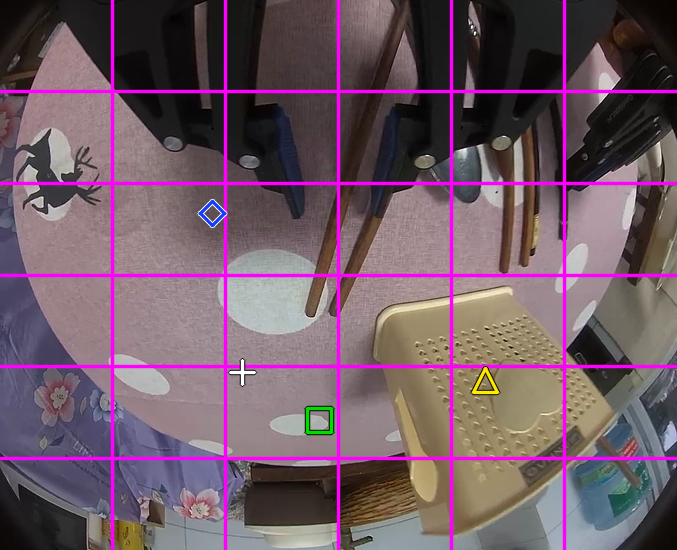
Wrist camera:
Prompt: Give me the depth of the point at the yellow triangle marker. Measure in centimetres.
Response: 12.6 cm

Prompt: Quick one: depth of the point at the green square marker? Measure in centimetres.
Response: 27.5 cm

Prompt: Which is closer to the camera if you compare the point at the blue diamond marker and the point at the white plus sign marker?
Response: The point at the blue diamond marker

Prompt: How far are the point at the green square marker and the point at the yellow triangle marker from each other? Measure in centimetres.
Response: 21.5 cm

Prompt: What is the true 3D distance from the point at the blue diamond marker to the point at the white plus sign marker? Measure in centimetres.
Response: 14.0 cm

